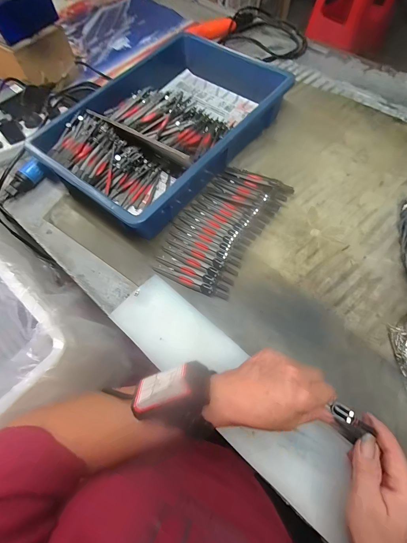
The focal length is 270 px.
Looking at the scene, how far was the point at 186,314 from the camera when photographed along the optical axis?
384 millimetres

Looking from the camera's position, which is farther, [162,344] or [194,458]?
[162,344]

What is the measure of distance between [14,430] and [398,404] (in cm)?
41.4

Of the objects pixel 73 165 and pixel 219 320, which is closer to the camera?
pixel 219 320

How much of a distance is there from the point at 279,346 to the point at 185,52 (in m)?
0.648

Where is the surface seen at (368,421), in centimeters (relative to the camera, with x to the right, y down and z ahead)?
(16.9, 15.3, 27.3)

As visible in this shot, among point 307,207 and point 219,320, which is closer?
point 219,320

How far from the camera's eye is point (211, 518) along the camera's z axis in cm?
23.2

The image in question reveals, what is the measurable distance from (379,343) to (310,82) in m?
0.582

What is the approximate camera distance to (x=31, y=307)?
30.7 cm

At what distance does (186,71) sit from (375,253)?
57.4cm

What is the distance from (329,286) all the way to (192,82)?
1.794 feet

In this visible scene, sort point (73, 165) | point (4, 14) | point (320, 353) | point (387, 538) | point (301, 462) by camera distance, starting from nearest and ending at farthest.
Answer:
point (387, 538) → point (301, 462) → point (320, 353) → point (73, 165) → point (4, 14)

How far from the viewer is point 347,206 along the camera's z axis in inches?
18.22

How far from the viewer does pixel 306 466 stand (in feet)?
0.987

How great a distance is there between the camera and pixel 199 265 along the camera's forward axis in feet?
1.368

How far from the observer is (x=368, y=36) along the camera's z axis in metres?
1.625

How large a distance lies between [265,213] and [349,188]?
0.166 metres

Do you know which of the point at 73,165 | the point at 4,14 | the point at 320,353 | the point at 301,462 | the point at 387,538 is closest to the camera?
the point at 387,538

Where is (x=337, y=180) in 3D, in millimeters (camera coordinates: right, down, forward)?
(244, -165, 486)

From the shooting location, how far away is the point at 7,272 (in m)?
0.331

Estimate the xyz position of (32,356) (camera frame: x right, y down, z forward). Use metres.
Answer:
(-0.173, 0.086, 0.271)

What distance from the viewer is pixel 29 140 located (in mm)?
459
